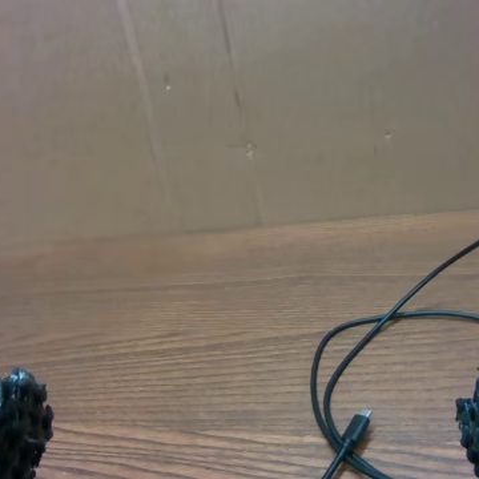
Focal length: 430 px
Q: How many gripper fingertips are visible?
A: Two fingertips
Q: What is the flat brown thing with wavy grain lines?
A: It is a wooden surface, like a tabletop.
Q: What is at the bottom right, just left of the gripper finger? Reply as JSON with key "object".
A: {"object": "cable"}
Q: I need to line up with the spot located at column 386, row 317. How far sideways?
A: 11.3 cm to the right
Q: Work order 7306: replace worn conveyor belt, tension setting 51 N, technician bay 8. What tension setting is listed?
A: The listed tension setting is 51 N.
